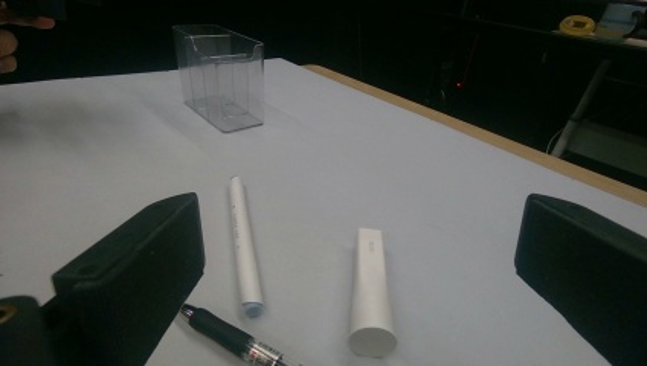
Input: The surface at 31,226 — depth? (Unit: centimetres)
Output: About 25 cm.
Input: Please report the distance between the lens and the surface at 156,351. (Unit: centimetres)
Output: About 18 cm.
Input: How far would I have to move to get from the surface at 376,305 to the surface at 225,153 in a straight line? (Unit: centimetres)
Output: About 25 cm.
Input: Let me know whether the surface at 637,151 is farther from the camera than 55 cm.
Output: Yep.
